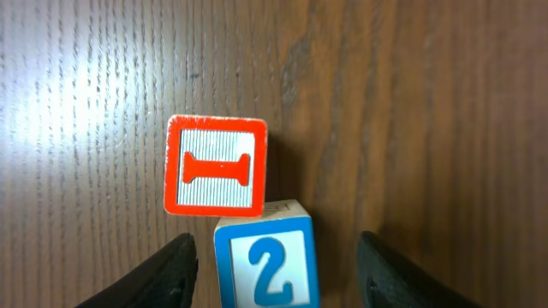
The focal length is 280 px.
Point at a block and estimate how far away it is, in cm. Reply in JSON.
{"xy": [265, 252], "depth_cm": 8.3}
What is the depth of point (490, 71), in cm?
11.9
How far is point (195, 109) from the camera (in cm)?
11.3
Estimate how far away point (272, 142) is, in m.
0.114
